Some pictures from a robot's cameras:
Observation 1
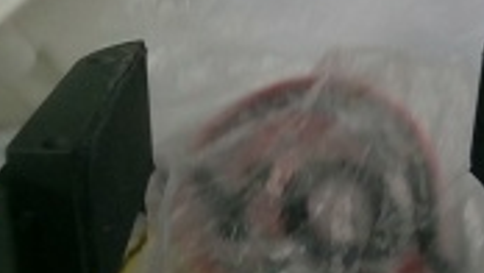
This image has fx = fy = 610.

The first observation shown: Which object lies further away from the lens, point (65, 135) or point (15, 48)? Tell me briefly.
Point (15, 48), by depth.
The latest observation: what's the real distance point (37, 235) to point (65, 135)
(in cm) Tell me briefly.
approx 1.2 cm
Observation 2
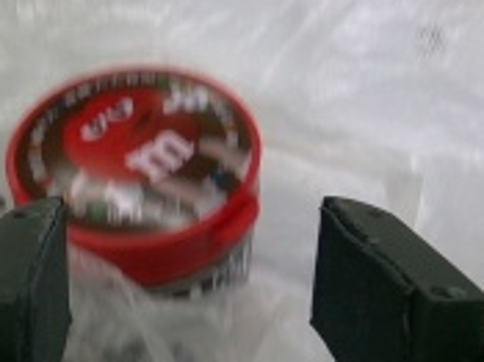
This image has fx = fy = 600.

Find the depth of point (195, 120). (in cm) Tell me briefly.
Looks like 15.4 cm.
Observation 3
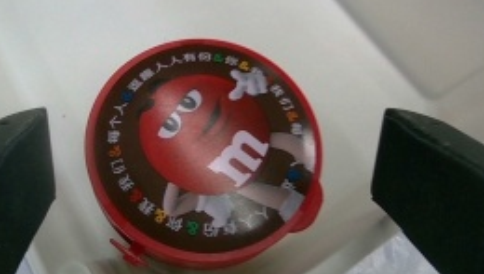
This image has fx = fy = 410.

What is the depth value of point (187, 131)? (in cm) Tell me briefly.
About 10.7 cm from the camera.
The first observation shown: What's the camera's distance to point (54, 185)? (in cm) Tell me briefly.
7.4 cm from the camera.
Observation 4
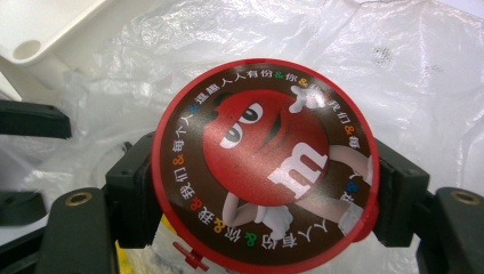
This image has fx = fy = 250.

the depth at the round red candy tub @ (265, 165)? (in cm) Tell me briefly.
Roughly 7.5 cm from the viewpoint.
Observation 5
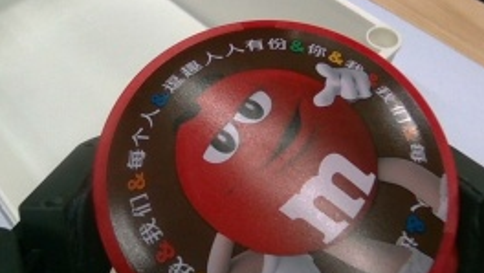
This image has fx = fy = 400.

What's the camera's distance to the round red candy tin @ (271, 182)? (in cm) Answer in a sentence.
It's 7.6 cm away.
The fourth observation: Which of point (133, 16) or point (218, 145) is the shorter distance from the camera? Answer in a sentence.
Point (218, 145) is closer.
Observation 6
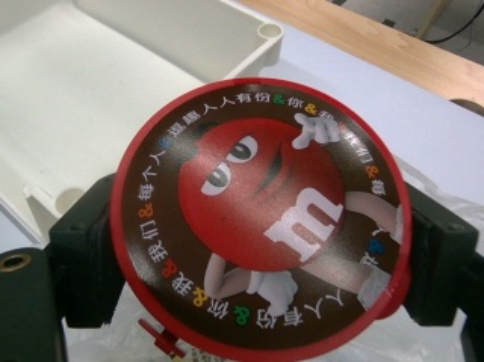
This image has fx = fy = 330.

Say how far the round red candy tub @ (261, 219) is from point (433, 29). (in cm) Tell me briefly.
Around 174.2 cm.
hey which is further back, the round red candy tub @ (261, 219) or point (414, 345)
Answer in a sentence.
Point (414, 345), it's more distant.
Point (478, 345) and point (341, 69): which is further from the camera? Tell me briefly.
Point (341, 69), by depth.
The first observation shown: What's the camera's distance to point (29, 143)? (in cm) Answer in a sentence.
It's about 7.5 cm away.
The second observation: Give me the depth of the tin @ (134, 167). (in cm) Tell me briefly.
Around 14.2 cm.
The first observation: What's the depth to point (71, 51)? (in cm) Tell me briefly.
23.6 cm or so.
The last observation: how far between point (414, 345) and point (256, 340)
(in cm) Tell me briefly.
approx 18.7 cm
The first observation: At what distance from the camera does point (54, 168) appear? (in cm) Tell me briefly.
About 7.3 cm.
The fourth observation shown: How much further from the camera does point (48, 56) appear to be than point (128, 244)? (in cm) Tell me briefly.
About 7.0 cm further away.
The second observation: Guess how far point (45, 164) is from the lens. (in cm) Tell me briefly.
Roughly 14.3 cm from the viewpoint.
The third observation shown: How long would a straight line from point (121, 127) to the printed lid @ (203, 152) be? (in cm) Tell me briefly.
About 2.3 cm.
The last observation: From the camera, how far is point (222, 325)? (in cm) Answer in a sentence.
It's about 6.4 cm away.
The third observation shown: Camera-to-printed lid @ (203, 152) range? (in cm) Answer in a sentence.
I'd estimate 10.5 cm.
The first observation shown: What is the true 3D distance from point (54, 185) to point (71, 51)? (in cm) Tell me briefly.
Looks like 17.3 cm.
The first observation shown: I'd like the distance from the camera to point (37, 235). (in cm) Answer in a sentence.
I'd estimate 7.6 cm.
